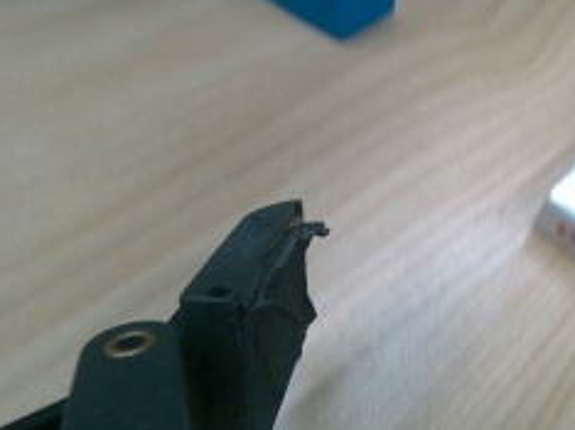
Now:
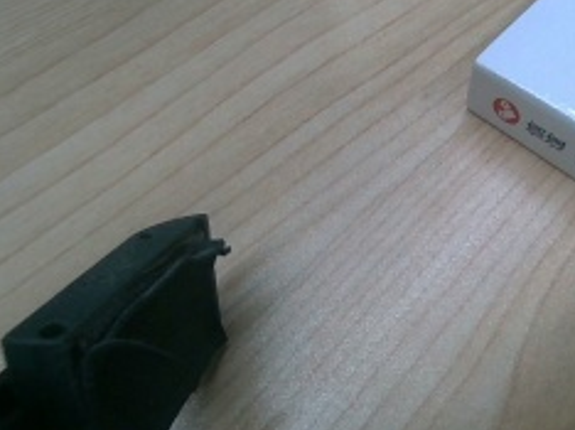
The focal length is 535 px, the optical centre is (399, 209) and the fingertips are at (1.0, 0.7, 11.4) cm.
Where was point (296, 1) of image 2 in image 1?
[395, 120]
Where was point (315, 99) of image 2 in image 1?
[418, 210]
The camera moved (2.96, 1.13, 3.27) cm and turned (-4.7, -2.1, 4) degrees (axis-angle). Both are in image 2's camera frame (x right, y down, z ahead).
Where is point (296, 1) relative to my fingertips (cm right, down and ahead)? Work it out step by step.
In image 1: (395, 120)
Lens distortion: small
With the camera's turn undone = (395, 120) rotated by (4.7, 2.1, -4) degrees = (407, 74)
Disparity in x = 407 − 296 = 111 px
Pixels from centre = 407 − 399 = 8 px
Depth = (focal length × move right − pixels from centre × move ahead) / disparity = (535 × 2.96 − 8 × 3.27) / 111 = (1583.6 − 26.16) / 111 = 1557.44 / 111 = 14.0 cm
Right of the camera = (x − centre x) × depth / focal length = (296 − 399) × 14.0 / 535 = -2.7 cm
Down from the camera = (y − centre y) × depth / focal length = (1 − 209) × 14.0 / 535 = -5.4 cm
Offset = (right, down, depth) − fingertips = (-2.7, -5.4, 14.0) − (1.0, 0.7, 11.4) = (-3.7, -6.1, 2.6) cm
If I closed now, would that point be between the fingertips? no
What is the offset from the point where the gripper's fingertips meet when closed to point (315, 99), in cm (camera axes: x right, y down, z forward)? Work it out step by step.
In image 1: (418, 210)
Lens distortion: small
With the camera's turn undone = (418, 210) rotated by (4.7, 2.1, -4) degrees = (436, 164)
Disparity in x = 436 − 315 = 121 px
Pixels from centre = 436 − 399 = 37 px
Depth = (focal length × move right − pixels from centre × move ahead) / disparity = (535 × 2.96 − 37 × 3.27) / 121 = (1583.6 − 120.99) / 121 = 1462.61 / 121 = 12.1 cm
Right of the camera = (x − centre x) × depth / focal length = (315 − 399) × 12.1 / 535 = -1.9 cm
Down from the camera = (y − centre y) × depth / focal length = (99 − 209) × 12.1 / 535 = -2.5 cm
Offset = (right, down, depth) − fingertips = (-1.9, -2.5, 12.1) − (1.0, 0.7, 11.4) = (-2.9, -3.2, 0.7) cm
If I closed now, would that point be between the fingertips? no
